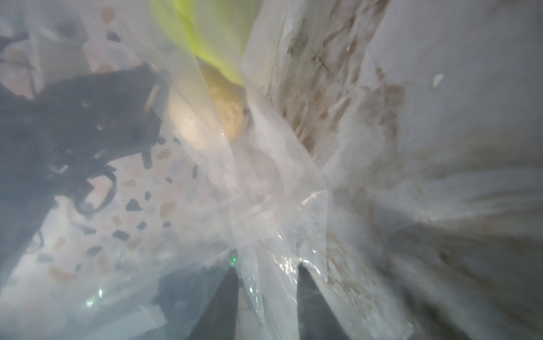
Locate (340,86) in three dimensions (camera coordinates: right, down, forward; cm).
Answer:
(3.3, -3.5, 8.6)

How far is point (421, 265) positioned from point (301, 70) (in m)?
0.100

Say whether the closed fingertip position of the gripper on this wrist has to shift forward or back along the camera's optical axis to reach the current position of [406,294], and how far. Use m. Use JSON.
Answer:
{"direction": "back", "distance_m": 0.019}

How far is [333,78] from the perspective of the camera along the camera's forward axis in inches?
3.51

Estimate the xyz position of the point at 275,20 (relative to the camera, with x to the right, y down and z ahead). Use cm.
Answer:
(0.5, -8.8, 12.1)

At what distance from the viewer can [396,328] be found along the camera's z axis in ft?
0.276

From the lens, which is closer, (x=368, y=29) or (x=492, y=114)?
(x=492, y=114)

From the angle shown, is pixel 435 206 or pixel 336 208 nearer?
pixel 435 206

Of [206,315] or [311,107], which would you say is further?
[311,107]

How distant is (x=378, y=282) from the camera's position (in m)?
0.089

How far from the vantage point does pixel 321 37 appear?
91 millimetres

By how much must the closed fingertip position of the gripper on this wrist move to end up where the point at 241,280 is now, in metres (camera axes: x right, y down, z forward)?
(-0.038, 0.101, 0.183)

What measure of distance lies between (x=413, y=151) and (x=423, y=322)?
0.201ft

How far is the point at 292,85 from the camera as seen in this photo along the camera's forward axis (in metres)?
0.119

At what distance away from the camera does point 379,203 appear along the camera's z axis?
8.0cm

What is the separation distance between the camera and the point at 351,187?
9.2 cm

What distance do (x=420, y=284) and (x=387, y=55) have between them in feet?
0.257

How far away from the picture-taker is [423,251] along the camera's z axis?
0.067 meters

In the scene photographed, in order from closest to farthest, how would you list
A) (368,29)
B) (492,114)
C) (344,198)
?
(492,114) < (368,29) < (344,198)

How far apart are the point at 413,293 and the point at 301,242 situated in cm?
8.0

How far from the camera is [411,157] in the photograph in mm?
65

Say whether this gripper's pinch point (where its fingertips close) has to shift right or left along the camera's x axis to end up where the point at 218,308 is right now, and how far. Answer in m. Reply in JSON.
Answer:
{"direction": "left", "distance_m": 0.018}

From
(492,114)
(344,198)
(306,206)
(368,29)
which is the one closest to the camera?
(492,114)

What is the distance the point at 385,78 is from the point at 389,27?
0.048 feet

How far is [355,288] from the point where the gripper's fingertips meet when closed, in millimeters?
49

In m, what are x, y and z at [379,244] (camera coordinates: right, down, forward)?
(0.049, 0.031, 0.084)

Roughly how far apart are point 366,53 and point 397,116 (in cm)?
2.5
